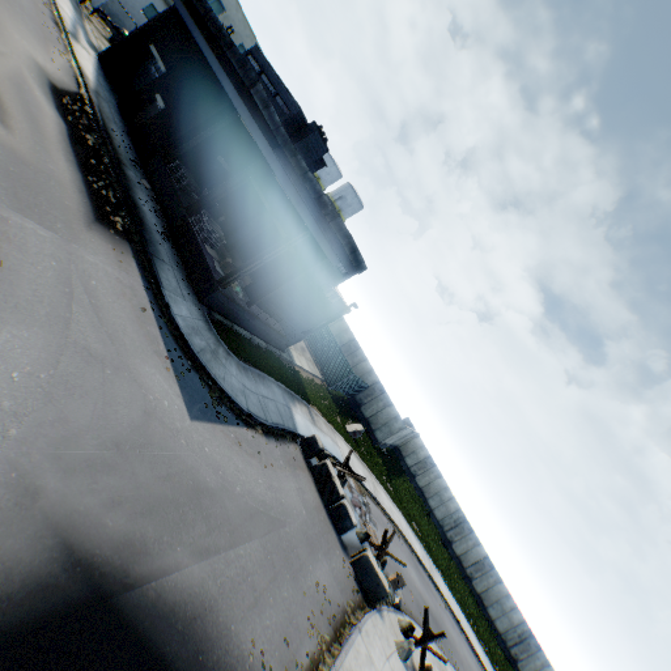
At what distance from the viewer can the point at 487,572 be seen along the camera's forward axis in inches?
1734

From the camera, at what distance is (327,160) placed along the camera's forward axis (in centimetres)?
5500

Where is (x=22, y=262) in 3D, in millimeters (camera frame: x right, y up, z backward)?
(-7048, 1684, -9488)

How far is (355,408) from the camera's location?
3944cm

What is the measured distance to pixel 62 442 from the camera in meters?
7.98

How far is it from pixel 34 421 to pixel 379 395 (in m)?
33.1

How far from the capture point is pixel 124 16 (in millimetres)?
30838

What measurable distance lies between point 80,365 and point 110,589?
4.55m

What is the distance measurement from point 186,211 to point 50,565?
15976 millimetres

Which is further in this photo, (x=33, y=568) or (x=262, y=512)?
(x=262, y=512)

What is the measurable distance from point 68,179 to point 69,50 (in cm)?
1275

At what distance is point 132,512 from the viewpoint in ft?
28.5

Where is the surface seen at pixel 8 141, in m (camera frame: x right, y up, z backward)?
(-9.07, 5.40, -11.44)

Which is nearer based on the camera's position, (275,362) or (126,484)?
(126,484)

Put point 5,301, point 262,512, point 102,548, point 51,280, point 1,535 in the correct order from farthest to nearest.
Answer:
point 262,512 > point 51,280 > point 5,301 > point 102,548 > point 1,535

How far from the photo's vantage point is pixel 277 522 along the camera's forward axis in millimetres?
14125

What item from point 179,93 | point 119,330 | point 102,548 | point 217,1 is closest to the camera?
point 102,548

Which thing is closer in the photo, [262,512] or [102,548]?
[102,548]

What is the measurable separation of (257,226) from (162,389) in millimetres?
12883

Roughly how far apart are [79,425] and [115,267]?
6371 millimetres

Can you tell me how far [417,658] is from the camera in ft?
61.6

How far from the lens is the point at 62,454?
784cm

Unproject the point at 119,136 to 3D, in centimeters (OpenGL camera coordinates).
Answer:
(-1044, 966, -1982)
